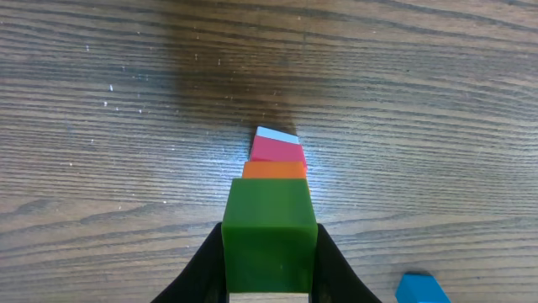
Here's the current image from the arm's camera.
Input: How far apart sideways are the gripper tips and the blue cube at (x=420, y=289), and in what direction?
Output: 12 centimetres right
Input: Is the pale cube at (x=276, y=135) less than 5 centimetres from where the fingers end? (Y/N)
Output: N
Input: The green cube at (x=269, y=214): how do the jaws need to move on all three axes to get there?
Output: 0 centimetres right, 2 centimetres up, 1 centimetre back
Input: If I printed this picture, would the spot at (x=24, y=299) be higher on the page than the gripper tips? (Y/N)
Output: N
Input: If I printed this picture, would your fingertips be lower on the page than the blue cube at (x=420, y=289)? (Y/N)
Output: N
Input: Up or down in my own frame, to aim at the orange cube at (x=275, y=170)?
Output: Up
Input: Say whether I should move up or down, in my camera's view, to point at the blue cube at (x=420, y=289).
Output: Down
